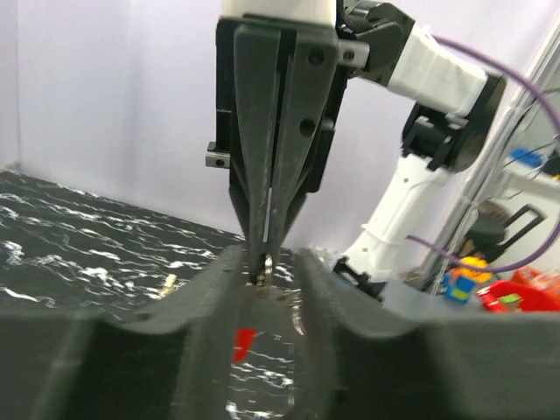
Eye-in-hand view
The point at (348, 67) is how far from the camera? 196 millimetres.
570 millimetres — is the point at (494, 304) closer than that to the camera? No.
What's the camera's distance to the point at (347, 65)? 189 millimetres.
